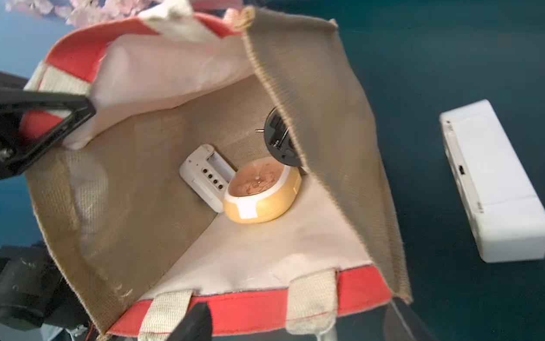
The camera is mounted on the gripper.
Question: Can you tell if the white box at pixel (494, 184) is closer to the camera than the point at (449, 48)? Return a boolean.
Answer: true

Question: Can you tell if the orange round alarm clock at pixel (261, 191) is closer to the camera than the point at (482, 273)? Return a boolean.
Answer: false

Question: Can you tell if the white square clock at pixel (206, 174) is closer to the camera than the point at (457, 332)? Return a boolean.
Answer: false

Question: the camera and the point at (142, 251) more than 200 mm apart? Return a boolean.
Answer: true

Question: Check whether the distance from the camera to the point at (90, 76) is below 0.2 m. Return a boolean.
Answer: false

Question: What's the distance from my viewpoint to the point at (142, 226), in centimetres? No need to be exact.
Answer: 34 cm

